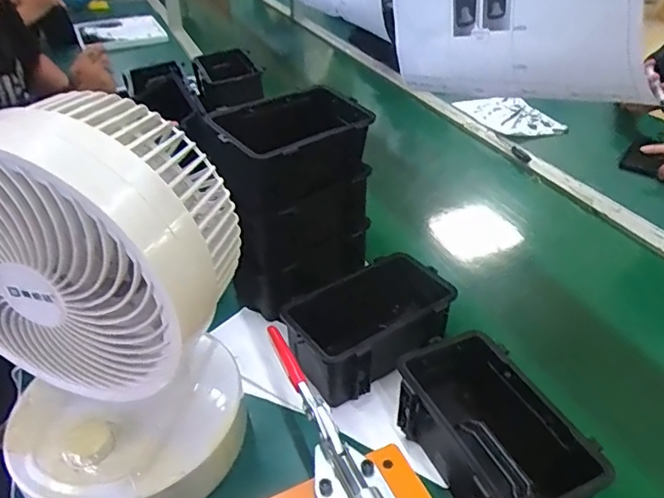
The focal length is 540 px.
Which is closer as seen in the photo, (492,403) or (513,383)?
(513,383)

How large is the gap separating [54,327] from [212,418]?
6.03 inches

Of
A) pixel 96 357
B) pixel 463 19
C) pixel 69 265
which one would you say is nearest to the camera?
pixel 69 265

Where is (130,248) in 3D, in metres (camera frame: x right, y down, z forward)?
(-0.125, 0.000, 0.334)

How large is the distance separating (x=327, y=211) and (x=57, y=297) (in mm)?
316

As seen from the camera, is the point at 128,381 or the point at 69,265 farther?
the point at 128,381

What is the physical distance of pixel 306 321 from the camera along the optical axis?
0.596 metres

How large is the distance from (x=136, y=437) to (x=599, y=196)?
2.642 feet

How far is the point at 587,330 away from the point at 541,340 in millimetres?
53

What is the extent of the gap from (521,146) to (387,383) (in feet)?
2.248

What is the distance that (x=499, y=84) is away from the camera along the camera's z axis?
432 mm

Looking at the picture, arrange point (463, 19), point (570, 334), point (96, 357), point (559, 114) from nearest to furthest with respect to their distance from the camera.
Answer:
point (96, 357) < point (463, 19) < point (570, 334) < point (559, 114)

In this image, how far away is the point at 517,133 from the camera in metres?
1.140

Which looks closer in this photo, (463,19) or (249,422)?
(463,19)

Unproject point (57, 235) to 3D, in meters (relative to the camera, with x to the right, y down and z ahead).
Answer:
(-0.174, -0.009, 0.340)

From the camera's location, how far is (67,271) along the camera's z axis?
14.20 inches

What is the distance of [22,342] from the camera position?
424mm

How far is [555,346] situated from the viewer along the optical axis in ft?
2.140

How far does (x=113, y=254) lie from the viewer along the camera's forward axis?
342 mm

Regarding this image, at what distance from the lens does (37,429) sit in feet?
1.540

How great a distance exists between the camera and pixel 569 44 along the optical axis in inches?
13.98

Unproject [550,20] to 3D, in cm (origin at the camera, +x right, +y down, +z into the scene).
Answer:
(14.9, -15.5, 36.5)

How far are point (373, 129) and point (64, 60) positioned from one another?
5.364 ft
